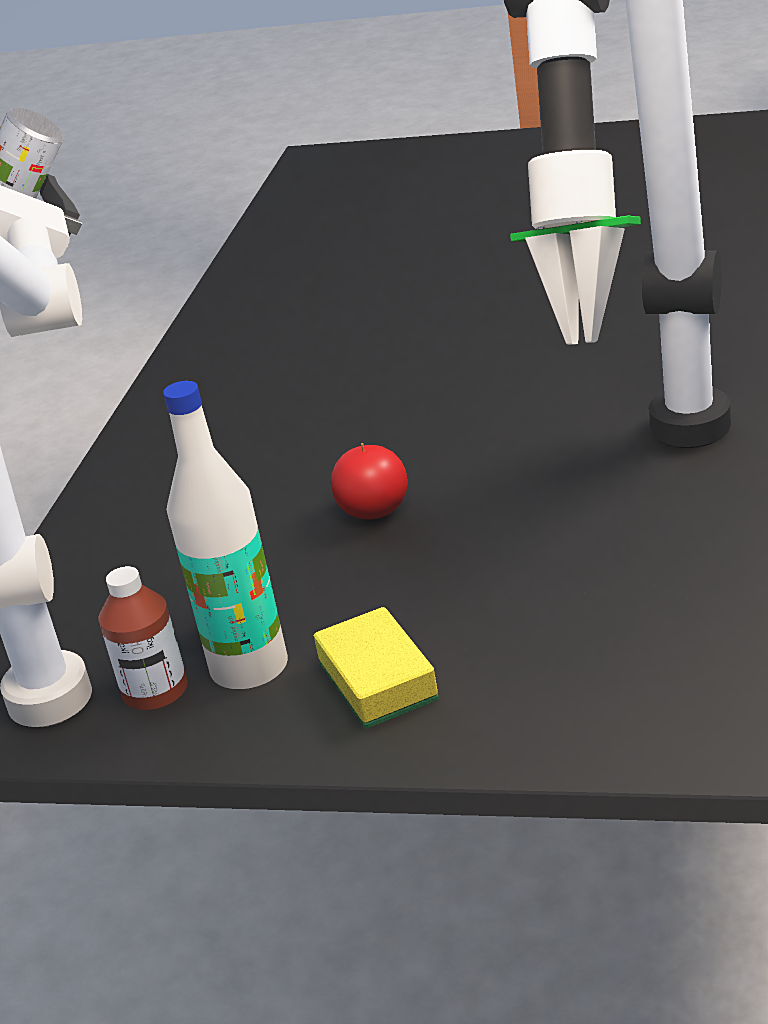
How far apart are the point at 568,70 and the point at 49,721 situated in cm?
75.1

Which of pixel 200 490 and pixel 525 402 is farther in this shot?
pixel 525 402

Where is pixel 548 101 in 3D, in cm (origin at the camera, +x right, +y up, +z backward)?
(12.6, 31.3, -124.1)

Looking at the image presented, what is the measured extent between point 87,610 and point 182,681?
0.635 feet

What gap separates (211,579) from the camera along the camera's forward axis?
1.457 meters

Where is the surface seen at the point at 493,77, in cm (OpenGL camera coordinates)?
(34.1, 135.4, -506.4)

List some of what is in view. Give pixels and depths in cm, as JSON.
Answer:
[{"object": "can", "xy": [27, 150], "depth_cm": 176.0}, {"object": "bottle", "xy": [141, 642], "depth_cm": 147.9}]

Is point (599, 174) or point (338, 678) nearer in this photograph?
point (599, 174)

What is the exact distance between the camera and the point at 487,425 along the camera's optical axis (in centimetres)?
186.9

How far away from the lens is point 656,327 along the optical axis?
6.589 feet

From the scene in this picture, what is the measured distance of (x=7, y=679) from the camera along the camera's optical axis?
60.39 inches

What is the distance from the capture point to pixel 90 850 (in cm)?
238.9

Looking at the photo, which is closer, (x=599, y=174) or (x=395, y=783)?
(x=599, y=174)

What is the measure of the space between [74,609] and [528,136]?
1.309m

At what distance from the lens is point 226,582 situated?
145.9 cm

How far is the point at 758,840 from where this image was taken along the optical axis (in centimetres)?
220.5

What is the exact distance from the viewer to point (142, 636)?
4.842ft

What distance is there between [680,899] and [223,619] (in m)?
0.943
